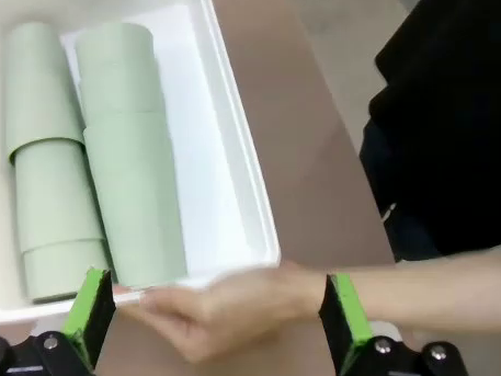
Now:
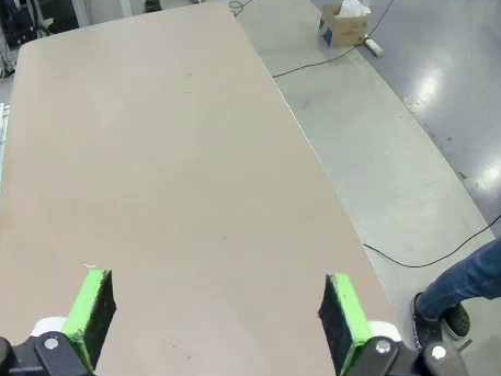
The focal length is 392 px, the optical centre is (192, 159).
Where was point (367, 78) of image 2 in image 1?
[389, 5]
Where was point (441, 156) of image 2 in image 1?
hidden
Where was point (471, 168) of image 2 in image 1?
hidden
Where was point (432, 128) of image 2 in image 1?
hidden
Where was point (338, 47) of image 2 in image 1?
out of view
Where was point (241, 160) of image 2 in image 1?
[270, 141]
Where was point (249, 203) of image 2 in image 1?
[277, 198]
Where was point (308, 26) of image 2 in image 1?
out of view
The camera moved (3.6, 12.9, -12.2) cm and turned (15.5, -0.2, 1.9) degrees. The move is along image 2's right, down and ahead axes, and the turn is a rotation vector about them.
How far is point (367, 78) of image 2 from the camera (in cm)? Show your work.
Match in image 1: (389, 5)
Lens distortion: too large to triangulate
Depth by eye: about 225.0 cm
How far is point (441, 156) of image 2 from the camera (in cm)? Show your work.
Match in image 1: hidden, so can't triangulate
Depth by eye: about 182.7 cm
